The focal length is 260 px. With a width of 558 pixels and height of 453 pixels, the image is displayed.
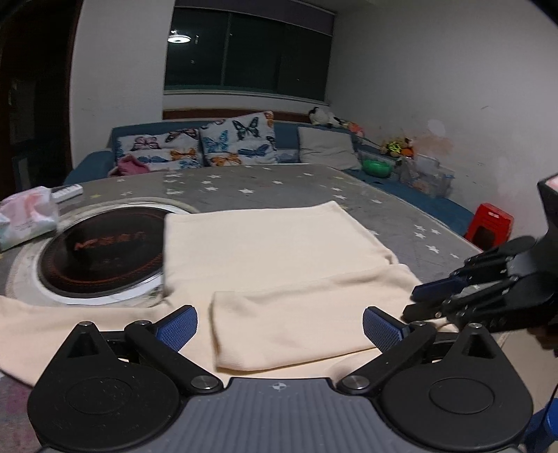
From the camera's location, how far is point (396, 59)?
1.941 meters

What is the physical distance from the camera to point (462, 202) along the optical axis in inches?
69.84

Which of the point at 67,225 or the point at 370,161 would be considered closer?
the point at 67,225

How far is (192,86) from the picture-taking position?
2.240 meters

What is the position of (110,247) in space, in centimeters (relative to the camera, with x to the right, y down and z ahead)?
(-23.2, 0.3, 29.7)

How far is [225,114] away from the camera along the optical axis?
2.136 meters

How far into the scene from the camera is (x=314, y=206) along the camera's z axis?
0.480m

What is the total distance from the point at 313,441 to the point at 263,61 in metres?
3.236

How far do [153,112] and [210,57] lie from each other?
1.112 meters

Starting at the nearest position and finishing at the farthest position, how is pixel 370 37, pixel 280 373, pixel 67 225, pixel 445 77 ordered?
pixel 280 373
pixel 67 225
pixel 445 77
pixel 370 37

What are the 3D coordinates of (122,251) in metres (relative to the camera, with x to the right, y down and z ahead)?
(-0.207, 0.008, 0.294)

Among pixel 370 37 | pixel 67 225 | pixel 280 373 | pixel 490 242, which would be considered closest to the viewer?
pixel 280 373

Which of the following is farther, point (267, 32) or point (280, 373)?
point (267, 32)

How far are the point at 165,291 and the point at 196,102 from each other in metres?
2.434

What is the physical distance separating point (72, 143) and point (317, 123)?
2243 mm

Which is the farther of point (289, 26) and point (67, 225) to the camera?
point (289, 26)

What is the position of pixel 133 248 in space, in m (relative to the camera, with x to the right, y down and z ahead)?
(-0.193, 0.006, 0.300)

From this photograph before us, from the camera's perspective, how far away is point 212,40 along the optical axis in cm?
205.5

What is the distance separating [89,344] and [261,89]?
3151 mm

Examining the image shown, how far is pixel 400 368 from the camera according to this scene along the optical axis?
0.065 m

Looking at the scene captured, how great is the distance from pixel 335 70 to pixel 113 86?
102.14 inches

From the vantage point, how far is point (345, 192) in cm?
58.3

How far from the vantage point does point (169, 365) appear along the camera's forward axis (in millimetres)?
66
